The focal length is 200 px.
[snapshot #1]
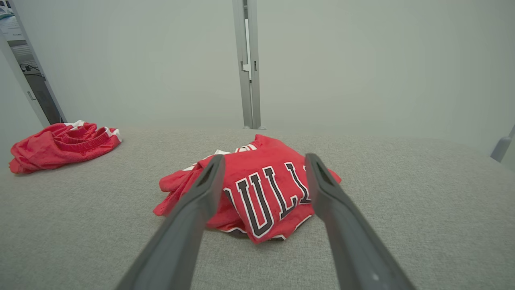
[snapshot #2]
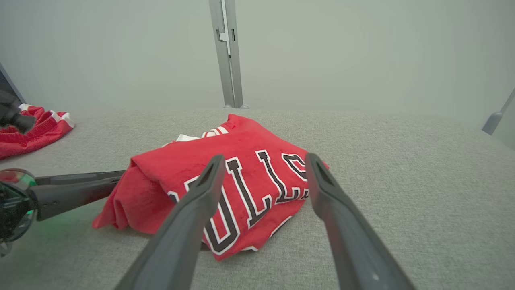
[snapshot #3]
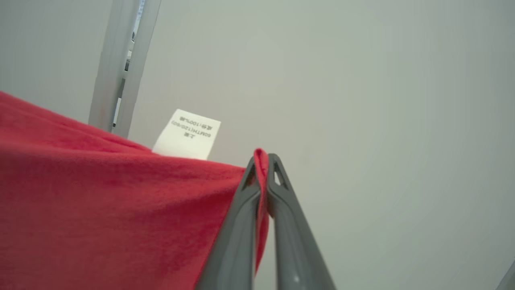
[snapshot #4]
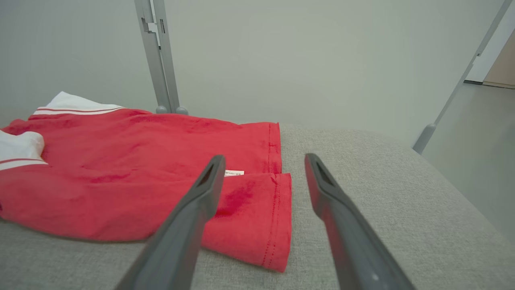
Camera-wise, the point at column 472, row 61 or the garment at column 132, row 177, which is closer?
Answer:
the garment at column 132, row 177
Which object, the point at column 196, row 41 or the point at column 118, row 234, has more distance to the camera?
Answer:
the point at column 196, row 41
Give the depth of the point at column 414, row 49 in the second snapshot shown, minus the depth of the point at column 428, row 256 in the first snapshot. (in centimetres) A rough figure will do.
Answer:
40 centimetres
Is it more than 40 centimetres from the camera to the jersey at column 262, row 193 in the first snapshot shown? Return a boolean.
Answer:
false
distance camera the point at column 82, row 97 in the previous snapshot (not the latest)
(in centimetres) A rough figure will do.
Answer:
around 37 centimetres
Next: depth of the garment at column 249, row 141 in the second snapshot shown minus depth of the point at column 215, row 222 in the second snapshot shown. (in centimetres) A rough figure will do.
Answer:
around 4 centimetres
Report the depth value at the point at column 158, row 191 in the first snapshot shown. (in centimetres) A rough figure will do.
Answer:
around 31 centimetres
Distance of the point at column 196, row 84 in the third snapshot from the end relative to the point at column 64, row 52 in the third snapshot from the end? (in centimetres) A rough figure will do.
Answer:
around 54 centimetres
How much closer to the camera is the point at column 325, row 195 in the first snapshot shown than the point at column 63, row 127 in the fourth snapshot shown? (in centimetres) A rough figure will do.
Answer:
22 centimetres
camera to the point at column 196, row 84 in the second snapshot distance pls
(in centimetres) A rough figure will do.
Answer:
around 76 centimetres
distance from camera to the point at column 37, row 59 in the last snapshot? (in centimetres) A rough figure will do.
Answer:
around 58 centimetres
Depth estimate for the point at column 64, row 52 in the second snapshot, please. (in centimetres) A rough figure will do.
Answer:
around 74 centimetres
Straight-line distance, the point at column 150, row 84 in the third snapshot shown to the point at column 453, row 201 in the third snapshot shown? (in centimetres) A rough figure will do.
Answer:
around 71 centimetres
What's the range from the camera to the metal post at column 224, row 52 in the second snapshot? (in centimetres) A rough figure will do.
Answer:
around 68 centimetres
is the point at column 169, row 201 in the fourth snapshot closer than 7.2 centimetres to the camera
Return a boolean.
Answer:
false
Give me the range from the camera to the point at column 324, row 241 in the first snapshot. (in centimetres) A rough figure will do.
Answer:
around 22 centimetres
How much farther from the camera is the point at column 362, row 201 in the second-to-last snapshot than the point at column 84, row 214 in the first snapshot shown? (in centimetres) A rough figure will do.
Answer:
16 centimetres
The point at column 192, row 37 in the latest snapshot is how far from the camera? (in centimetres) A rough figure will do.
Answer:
around 57 centimetres
